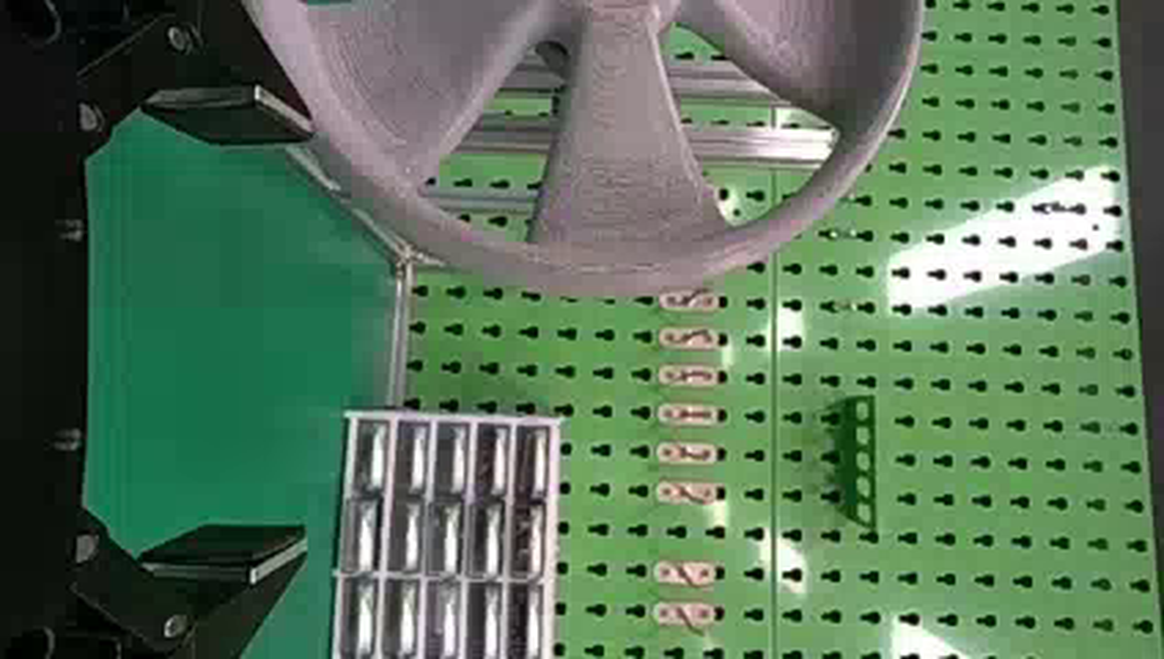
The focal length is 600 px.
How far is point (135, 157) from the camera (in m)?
0.32
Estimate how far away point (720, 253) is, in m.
0.23
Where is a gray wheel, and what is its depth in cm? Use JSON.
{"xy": [399, 64], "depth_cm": 25.0}
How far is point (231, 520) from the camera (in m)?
0.42
